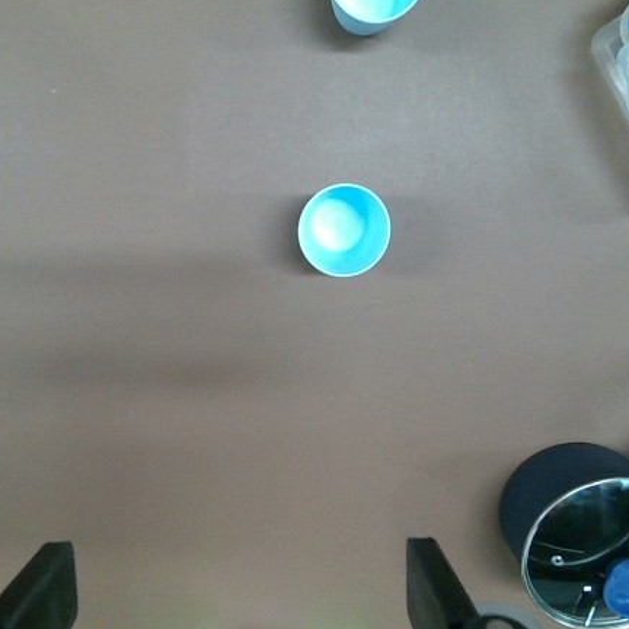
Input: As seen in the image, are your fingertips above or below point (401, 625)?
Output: In the image, the fingertips are above point (401, 625).
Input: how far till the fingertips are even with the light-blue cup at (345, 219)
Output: Still 38.8cm.
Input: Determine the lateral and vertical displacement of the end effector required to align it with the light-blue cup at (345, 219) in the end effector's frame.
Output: Aligning the claw with the light-blue cup at (345, 219) in the end effector's frame takes 7.6cm to the right and 13.2cm up.
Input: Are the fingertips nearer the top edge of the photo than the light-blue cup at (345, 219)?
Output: No.
